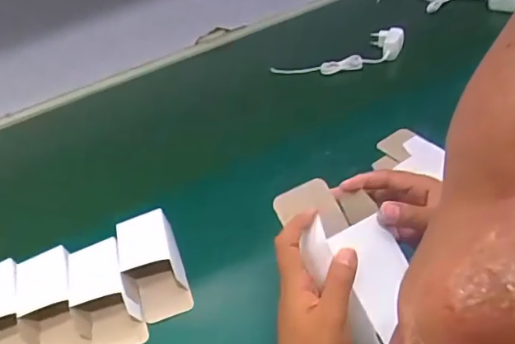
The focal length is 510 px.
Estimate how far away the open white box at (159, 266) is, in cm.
66.0
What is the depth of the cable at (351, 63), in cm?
98.0
